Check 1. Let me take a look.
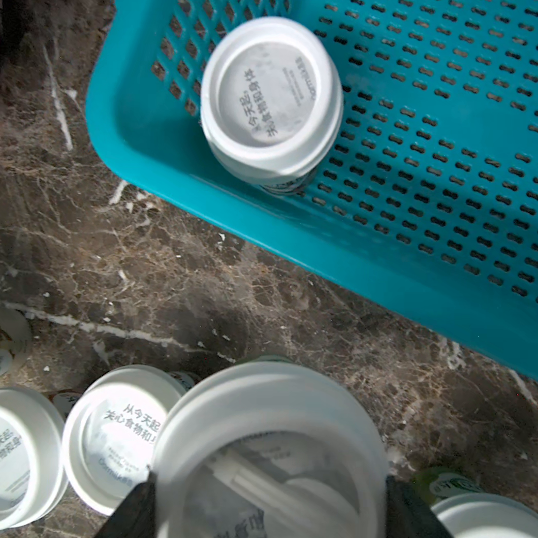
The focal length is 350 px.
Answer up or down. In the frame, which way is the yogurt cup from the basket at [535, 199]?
up
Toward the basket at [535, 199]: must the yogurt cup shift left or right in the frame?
right
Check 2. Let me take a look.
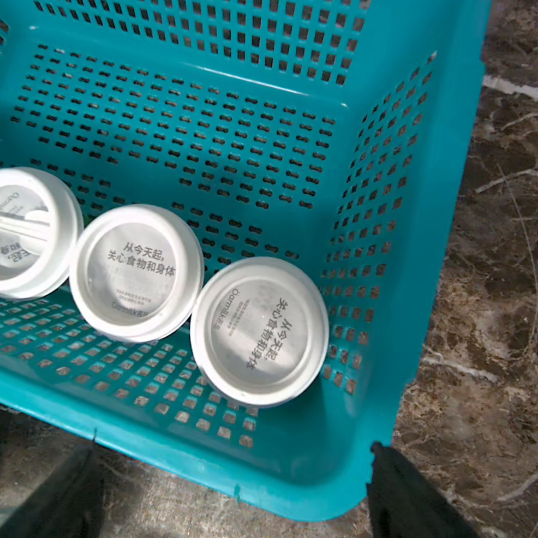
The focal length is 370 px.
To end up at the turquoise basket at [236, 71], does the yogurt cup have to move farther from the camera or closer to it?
farther
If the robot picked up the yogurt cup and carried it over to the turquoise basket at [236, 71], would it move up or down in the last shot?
up
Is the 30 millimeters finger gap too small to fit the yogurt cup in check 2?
yep
